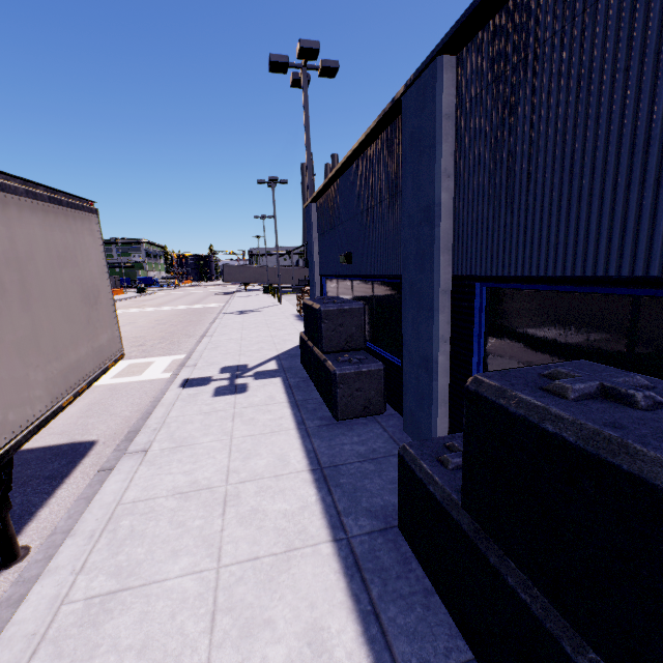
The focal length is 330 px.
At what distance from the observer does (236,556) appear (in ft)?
10.4

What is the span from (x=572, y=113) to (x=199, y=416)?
21.9 ft

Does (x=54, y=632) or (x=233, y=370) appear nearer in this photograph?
(x=54, y=632)

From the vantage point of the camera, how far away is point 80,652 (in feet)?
7.93

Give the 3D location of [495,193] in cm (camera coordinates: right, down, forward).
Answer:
(164, -138, 332)

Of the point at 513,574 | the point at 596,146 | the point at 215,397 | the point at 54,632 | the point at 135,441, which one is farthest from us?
the point at 215,397

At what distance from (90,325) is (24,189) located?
209 centimetres

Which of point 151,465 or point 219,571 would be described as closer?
point 219,571

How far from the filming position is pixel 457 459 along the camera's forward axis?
2828 mm

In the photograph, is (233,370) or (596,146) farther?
(233,370)

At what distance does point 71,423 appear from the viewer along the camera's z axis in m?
6.96

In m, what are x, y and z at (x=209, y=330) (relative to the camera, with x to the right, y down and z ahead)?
(-5.87, -0.02, 15.99)

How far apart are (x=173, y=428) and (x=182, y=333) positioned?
500 inches

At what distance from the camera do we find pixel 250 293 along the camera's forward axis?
44.7 metres

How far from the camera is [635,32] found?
6.79 feet

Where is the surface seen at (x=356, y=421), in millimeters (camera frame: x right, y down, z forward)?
(451, 1593, 5895)

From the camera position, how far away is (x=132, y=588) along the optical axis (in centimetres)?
289

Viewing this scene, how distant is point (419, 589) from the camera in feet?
9.09

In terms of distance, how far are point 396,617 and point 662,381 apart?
8.06 ft

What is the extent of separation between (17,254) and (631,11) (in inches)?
227

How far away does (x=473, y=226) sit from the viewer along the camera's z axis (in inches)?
145

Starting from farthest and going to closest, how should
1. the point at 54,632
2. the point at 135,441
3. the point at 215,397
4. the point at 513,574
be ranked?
the point at 215,397 > the point at 135,441 > the point at 54,632 > the point at 513,574

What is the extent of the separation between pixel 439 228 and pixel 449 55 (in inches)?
73.1
